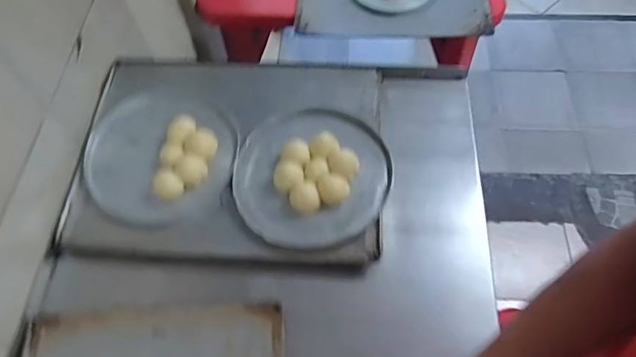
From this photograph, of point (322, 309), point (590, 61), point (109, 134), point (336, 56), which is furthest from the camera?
point (590, 61)

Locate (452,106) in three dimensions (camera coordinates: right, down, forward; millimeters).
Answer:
(222, -119, 766)

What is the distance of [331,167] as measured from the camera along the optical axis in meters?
0.660

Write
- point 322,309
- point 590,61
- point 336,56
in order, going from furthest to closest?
1. point 590,61
2. point 336,56
3. point 322,309

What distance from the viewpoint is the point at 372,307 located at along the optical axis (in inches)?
24.46

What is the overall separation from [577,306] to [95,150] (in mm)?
653

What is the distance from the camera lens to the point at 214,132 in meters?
0.709

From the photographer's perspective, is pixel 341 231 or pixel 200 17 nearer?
pixel 341 231

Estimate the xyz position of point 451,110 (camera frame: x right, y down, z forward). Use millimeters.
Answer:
(220, -112, 763)

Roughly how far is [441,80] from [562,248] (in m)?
0.996

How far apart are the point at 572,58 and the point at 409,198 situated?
1.596m

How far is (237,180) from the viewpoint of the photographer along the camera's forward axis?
678 mm

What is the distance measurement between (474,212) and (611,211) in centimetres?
115.3

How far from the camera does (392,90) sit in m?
0.786

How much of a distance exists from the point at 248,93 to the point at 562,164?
1.353m

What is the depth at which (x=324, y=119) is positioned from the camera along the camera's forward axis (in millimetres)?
713

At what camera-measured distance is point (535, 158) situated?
168.3cm

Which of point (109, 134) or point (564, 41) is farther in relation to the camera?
point (564, 41)

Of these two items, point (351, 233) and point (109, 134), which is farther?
point (109, 134)

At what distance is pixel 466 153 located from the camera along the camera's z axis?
2.336 feet

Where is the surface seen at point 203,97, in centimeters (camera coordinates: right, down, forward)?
(-18.3, -12.9, 73.7)

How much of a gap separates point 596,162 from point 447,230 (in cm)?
130.7

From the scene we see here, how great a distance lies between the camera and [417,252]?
64.0cm
